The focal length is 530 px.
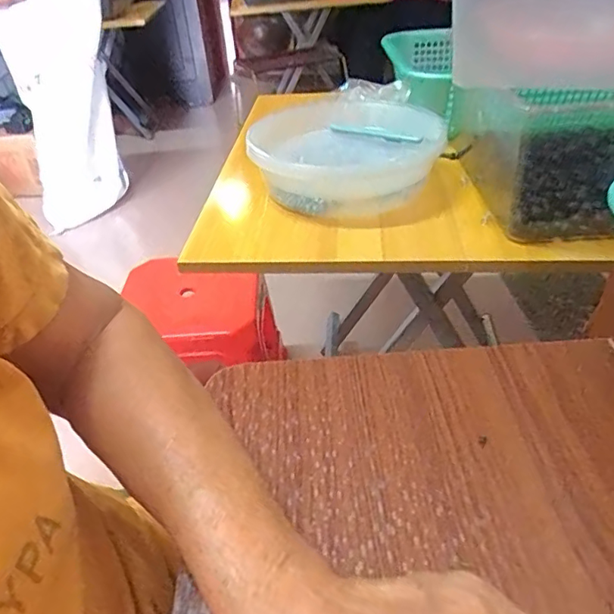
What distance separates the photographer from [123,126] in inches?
86.97

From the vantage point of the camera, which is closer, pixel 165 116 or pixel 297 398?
pixel 297 398

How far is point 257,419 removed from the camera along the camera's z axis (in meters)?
0.336

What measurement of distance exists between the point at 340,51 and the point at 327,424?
188.2 cm

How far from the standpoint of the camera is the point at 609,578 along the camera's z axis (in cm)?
25.3

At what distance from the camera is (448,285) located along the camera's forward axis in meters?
1.007

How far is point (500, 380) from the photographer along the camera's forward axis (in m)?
0.355

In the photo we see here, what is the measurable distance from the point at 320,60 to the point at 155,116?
2.738ft

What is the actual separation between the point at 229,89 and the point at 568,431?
2738 millimetres

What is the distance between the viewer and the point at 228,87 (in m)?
2.745

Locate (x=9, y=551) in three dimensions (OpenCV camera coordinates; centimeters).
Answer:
(-10.9, 9.0, 19.4)

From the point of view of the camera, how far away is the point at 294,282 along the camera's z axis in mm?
1422

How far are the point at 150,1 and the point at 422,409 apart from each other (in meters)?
2.346

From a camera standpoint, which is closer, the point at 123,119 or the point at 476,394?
the point at 476,394

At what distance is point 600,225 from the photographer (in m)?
0.549

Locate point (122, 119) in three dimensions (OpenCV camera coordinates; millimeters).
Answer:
(-759, -771, 2168)

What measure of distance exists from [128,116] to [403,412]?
214.5cm

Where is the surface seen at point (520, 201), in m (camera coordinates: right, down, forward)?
(0.224, -0.110, 0.565)

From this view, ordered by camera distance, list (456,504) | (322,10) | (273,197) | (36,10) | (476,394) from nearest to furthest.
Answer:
(456,504)
(476,394)
(273,197)
(36,10)
(322,10)

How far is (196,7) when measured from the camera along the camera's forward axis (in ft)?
7.437

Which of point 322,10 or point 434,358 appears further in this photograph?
point 322,10

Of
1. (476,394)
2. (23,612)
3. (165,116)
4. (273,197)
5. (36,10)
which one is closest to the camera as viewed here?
(23,612)
